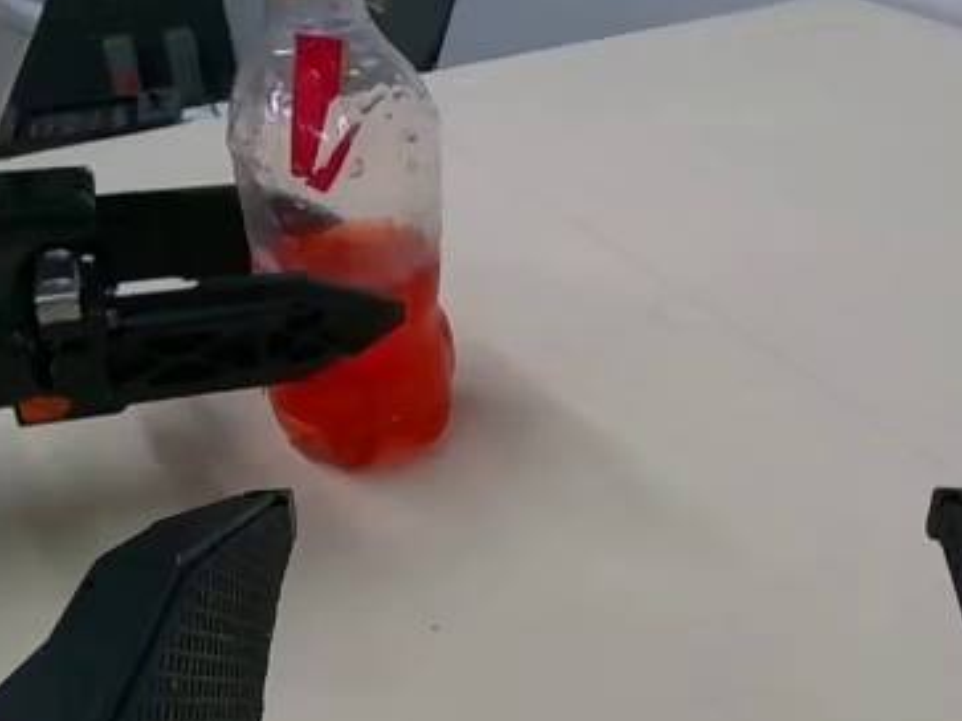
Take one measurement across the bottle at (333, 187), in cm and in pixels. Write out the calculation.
Physical span ~ 5.2 cm
Opposite edges: (242, 197), (437, 176)
Span in pixels = sqrt((437 - 242)**2 + (197 - 176)**2) = 196 px
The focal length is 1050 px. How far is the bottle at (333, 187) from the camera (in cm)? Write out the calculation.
Depth = focal length * physical span / span in pixels = 1050 * 5.2 / 196 = 27.9 cm
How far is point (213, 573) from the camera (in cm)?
8.3
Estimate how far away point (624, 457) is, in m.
0.324
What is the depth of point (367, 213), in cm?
27.3
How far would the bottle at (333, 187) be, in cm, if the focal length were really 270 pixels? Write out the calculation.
Depth = focal length * physical span / span in pixels = 270 * 5.2 / 196 = 7.2 cm
